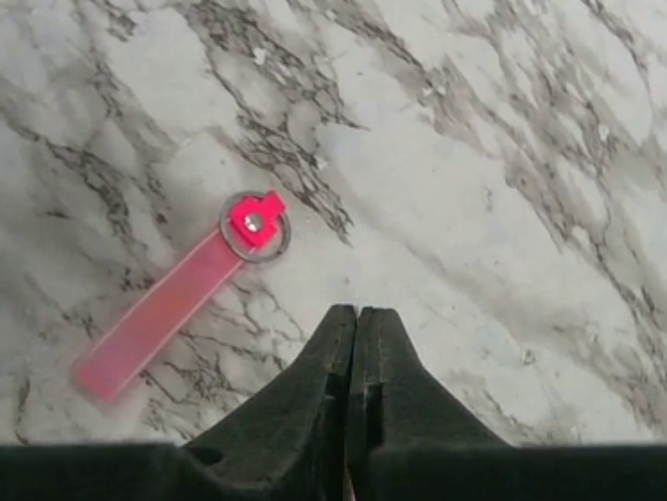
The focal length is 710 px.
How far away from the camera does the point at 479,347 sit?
0.316 meters

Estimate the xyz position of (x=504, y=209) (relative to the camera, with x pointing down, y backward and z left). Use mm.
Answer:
(-21, -346, -85)

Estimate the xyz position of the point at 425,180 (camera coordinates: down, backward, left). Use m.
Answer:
(-0.033, -0.332, -0.044)

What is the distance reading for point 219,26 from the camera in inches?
12.25

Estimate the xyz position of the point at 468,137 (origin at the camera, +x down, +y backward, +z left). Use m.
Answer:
(-0.057, -0.351, -0.068)

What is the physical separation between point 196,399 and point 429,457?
0.236 metres

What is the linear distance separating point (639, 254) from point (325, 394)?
1.075ft

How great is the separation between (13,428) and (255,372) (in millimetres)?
83

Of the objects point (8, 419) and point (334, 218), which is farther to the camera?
point (334, 218)

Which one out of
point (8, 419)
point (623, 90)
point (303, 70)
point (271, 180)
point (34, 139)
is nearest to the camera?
point (8, 419)

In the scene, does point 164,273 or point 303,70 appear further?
point 303,70

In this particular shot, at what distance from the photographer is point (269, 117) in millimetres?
308

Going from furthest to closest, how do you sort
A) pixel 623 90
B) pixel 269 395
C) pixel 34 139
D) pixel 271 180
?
pixel 623 90, pixel 271 180, pixel 34 139, pixel 269 395

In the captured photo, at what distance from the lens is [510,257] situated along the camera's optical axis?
33.9 cm

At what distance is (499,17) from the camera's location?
387 millimetres

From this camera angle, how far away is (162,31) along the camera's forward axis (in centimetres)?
29.9

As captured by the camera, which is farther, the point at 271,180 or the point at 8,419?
the point at 271,180

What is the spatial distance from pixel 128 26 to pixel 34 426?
159 millimetres

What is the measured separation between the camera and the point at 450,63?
0.361 metres

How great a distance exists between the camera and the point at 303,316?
0.287 metres

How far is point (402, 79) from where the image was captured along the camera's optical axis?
1.129 feet

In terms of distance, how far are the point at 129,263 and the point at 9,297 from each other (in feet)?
0.134

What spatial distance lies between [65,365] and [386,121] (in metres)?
0.175
